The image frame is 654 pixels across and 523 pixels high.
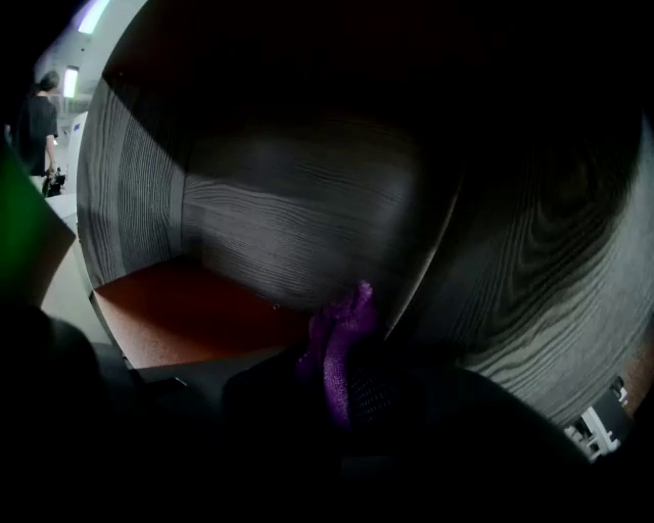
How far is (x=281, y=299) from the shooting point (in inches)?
6.54

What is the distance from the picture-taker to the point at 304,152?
0.118 meters

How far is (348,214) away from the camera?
0.421ft

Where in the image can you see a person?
(36,129)

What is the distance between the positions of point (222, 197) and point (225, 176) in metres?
0.024

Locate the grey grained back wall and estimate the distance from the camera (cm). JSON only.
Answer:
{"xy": [296, 224], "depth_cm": 13.9}

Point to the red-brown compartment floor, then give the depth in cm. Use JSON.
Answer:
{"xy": [190, 320], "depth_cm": 10.4}

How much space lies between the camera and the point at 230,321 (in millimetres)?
123

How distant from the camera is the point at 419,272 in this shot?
0.132 meters

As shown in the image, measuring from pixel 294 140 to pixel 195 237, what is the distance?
0.559 feet

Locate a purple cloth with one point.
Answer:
(344,341)

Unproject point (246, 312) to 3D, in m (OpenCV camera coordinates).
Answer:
(-0.082, 0.051, 0.140)

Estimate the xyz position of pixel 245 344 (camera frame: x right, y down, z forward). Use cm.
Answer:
(-6.8, 6.9, 10.9)

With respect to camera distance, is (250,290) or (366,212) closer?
(366,212)

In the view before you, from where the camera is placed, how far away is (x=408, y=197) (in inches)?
4.54

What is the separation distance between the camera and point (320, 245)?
0.141 m

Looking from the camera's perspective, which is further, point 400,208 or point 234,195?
point 234,195

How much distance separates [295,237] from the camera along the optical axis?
0.143 metres

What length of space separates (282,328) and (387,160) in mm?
176

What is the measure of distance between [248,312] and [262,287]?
0.108 feet
